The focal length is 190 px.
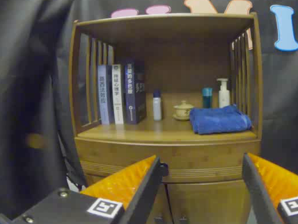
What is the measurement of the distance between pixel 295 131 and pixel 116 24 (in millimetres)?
1059

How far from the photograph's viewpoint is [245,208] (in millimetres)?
488

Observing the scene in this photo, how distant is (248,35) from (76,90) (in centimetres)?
60.6

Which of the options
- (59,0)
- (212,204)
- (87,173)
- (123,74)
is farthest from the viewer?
(59,0)

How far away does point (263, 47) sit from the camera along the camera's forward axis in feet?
2.438

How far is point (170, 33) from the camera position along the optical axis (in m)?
0.623

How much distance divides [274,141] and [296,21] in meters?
0.793

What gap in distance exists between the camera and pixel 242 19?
42.4 centimetres

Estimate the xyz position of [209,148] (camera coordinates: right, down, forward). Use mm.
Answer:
(152, 111, 465)

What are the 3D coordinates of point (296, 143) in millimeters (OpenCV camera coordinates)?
(824, 248, 831)

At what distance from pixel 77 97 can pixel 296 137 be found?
3.592 feet

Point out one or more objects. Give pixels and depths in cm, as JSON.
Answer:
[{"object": "countertop", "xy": [154, 133], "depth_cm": 57.3}, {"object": "wooden cabinet", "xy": [168, 194], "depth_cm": 52.1}]

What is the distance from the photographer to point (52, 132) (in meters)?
0.880

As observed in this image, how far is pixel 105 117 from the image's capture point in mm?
720

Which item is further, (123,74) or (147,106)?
(147,106)

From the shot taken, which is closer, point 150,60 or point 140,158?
point 140,158

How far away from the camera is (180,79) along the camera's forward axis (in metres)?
0.808

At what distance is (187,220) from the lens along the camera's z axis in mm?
537
